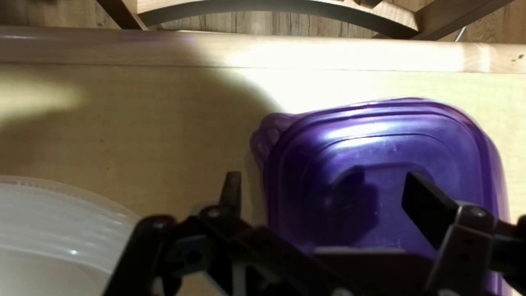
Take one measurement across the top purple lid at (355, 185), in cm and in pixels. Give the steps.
True size ≈ 17.9 cm
Endpoints: (265, 197), (501, 166)
Apparent size = sqrt((501 - 265)^2 + (197 - 166)^2) = 238 px
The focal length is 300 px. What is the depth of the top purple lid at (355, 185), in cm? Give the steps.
Depth = focal length * true size / apparent size = 300 * 17.9 / 238 = 22.6 cm
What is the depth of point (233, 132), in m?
0.226
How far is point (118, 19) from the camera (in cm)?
39.8
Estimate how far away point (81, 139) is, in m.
0.211
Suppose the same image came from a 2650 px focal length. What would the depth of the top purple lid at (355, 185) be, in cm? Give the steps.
Depth = focal length * true size / apparent size = 2650 * 17.9 / 238 = 199.3 cm
